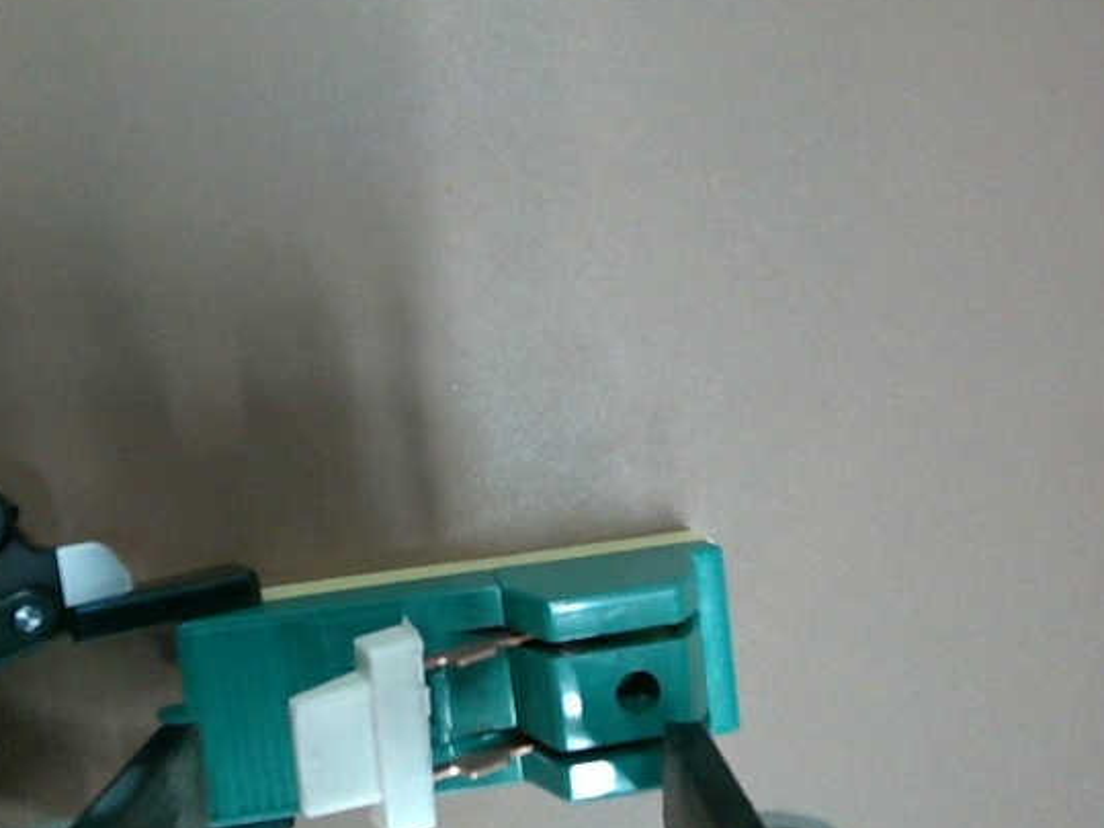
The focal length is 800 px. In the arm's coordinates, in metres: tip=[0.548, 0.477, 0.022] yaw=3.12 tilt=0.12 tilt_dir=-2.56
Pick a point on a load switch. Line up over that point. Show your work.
Load switch: at (621, 677)
Spot straight below the gripper: (430, 752)
Gap right in the picture ≈ 0.037 m
Gap up in the picture ≈ 0.019 m
Picture right, in the arm's axes = (cos(yaw), sin(yaw)) = (cos(3.12), sin(3.12)) = (-1.000, 0.022)
Picture up, in the arm's axes = (-sin(yaw), cos(yaw)) = (-0.022, -1.000)
Move = gap right × picture right + gap up × picture up = 0.037 × (-1.000, 0.022) + 0.019 × (-0.022, -1.000) = (-0.037, -0.018) m
Target = tip + move = (0.548, 0.477) + (-0.037, -0.018) = (0.511, 0.459) m
Distance to move = √((-0.037)² + (-0.018)²) = 0.041 m
Lined up to begin with (within 0.02 m)? 0.041 ≥ 0.02, so no
